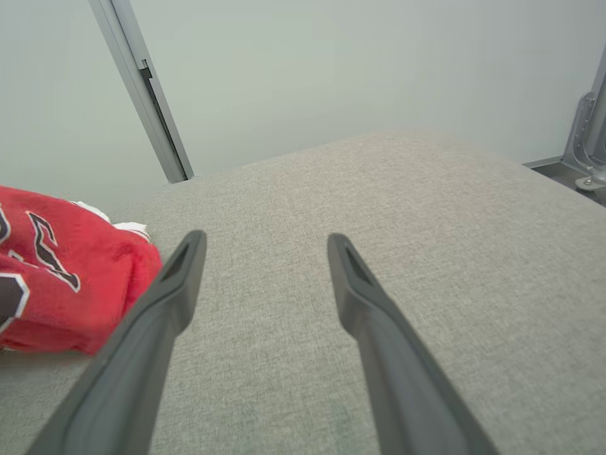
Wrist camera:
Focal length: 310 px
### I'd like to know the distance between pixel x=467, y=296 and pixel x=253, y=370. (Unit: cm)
13.8cm

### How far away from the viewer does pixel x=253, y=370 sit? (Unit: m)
0.174m

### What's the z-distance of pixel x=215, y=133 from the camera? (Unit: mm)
660mm

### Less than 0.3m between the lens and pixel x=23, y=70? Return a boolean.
False

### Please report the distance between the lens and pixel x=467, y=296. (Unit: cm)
20.2cm

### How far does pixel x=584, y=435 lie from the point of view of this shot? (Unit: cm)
14.1cm

